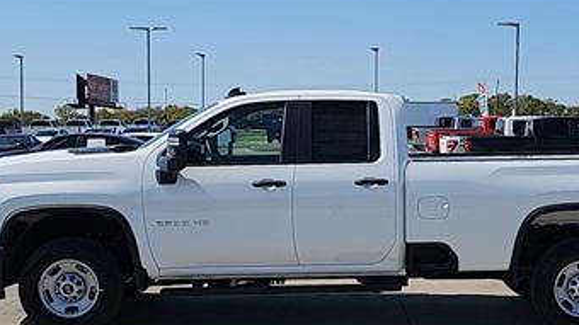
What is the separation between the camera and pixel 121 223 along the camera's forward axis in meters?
9.04

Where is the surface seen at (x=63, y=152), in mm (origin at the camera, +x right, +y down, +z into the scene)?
(-1882, -82, 9447)

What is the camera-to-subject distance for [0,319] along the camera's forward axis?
10063mm

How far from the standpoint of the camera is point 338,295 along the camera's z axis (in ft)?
36.7

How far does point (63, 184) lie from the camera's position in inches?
355

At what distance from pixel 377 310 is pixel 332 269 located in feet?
4.89

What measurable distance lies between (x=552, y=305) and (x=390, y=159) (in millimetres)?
1815

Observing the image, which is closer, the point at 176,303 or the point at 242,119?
the point at 242,119

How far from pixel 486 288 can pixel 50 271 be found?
4.83 meters

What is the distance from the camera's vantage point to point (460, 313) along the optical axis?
10.2 meters

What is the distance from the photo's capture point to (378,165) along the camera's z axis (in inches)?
353

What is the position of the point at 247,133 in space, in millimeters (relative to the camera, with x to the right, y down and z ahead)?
(-339, -236, 9159)

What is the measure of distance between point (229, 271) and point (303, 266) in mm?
609

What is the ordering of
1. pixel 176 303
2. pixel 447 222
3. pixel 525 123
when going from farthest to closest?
pixel 525 123 > pixel 176 303 > pixel 447 222

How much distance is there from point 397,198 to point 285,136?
3.45 feet

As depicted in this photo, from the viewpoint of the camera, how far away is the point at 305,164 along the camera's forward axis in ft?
29.6

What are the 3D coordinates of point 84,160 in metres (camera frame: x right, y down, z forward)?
(-1.64, -0.01, 9.03)

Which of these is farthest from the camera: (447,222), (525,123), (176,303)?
(525,123)

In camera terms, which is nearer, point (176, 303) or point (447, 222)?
point (447, 222)

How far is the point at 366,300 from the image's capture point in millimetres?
10939

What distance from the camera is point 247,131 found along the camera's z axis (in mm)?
9167

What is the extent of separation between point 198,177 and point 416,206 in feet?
5.81
